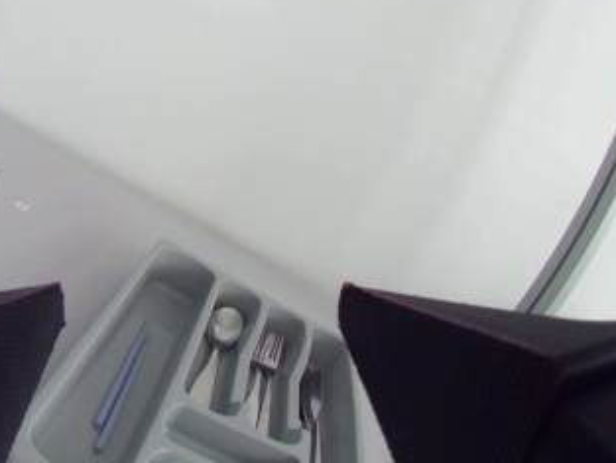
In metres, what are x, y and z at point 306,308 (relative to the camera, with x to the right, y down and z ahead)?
(-0.001, 0.131, 0.763)

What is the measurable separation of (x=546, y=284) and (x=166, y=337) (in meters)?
0.607

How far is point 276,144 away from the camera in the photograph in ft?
2.612

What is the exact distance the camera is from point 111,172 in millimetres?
781

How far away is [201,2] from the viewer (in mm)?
692

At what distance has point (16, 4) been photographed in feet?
2.102

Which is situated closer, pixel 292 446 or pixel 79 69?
pixel 292 446

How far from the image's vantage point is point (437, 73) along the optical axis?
0.779 meters

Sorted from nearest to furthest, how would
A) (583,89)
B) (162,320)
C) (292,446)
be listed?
(292,446), (162,320), (583,89)

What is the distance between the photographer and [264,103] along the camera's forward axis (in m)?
0.768

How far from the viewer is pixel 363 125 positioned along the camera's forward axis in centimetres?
79.9

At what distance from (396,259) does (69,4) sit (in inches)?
31.71

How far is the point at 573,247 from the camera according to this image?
2.180ft

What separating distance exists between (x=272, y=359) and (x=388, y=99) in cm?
50.4

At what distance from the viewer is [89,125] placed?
0.746m

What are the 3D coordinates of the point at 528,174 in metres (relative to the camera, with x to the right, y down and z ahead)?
(0.476, -0.105, 0.869)

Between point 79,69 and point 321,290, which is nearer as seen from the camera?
point 79,69

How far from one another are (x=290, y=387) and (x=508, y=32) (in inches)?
29.47

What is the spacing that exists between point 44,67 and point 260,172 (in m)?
0.463

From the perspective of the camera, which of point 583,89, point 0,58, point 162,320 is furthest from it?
point 583,89

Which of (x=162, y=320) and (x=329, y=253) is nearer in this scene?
(x=162, y=320)

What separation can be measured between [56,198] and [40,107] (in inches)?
10.86

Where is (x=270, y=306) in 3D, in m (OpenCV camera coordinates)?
(-0.045, 0.094, 0.557)
